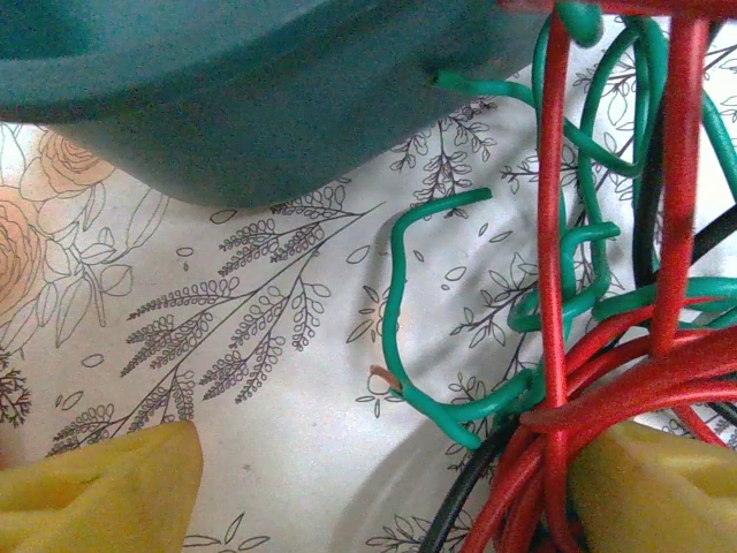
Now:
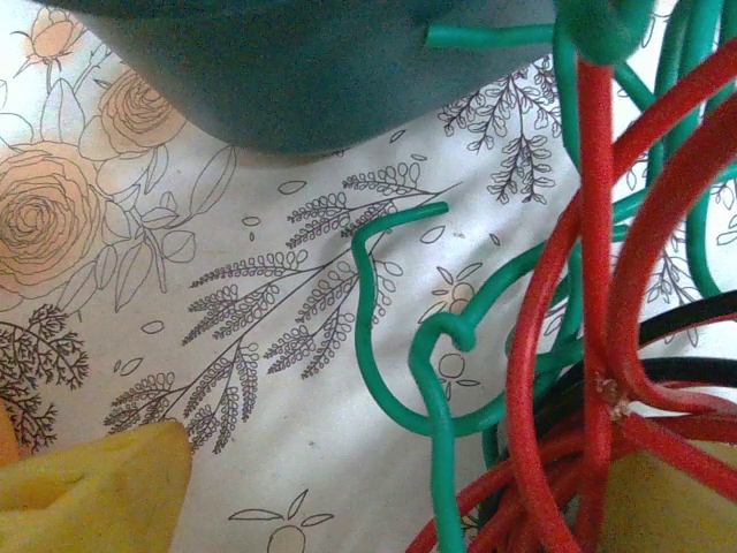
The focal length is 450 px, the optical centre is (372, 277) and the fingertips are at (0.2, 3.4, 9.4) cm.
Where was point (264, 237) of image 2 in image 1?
[197, 267]
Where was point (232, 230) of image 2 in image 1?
[166, 262]
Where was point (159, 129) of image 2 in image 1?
[96, 168]
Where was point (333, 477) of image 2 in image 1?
[268, 499]
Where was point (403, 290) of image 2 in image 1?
[331, 311]
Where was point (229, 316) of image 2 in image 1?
[166, 345]
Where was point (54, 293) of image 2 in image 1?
out of view
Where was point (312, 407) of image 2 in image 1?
[246, 431]
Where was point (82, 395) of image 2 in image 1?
[24, 432]
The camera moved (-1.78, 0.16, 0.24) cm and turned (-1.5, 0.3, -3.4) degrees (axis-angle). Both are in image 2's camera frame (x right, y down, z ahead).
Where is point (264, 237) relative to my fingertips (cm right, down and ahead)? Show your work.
Match in image 1: (197, 267)
Lens distortion: small
With the camera's turn undone = (197, 267) rotated by (1.5, -0.3, 3.4) degrees = (195, 245)
Shift in x = 195 − 264 = -69 px
Pixels from centre = 195 − 372 = -177 px
Depth = (focal length × move right − pixels from centre × move ahead) ÷ shift = (450 × (-1.78) − (-177) × 0.24) ÷ (-69) = (-801 − (-42.48)) ÷ (-69) = -758.52 ÷ (-69) = 11.0 cm
Right of the camera = (x − centre x) × depth ÷ focal length = (264 − 372) × 11.0 ÷ 450 = -2.6 cm
Down from the camera = (y − centre y) × depth ÷ focal length = (237 − 277) × 11.0 ÷ 450 = -1.0 cm
Offset = (right, down, depth) − fingertips = (-2.6, -1.0, 11.0) − (0.2, 3.4, 9.4) = (-2.8, -4.4, 1.6) cm
Between the fingers? no
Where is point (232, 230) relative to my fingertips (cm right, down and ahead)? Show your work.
Match in image 1: (166, 262)
Lens distortion: small
With the camera's turn undone = (166, 262) rotated by (1.5, -0.3, 3.4) degrees = (164, 238)
Shift in x = 164 − 232 = -68 px
Pixels from centre = 164 − 372 = -208 px
Depth = (focal length × move right − pixels from centre × move ahead) ÷ shift = (450 × (-1.78) − (-208) × 0.24) ÷ (-68) = (-801 − (-49.92)) ÷ (-68) = -751.08 ÷ (-68) = 11.0 cm
Right of the camera = (x − centre x) × depth ÷ focal length = (232 − 372) × 11.0 ÷ 450 = -3.4 cm
Down from the camera = (y − centre y) × depth ÷ focal length = (230 − 277) × 11.0 ÷ 450 = -1.1 cm
Offset = (right, down, depth) − fingertips = (-3.4, -1.1, 11.0) − (0.2, 3.4, 9.4) = (-3.6, -4.5, 1.6) cm
Between the fingers? no
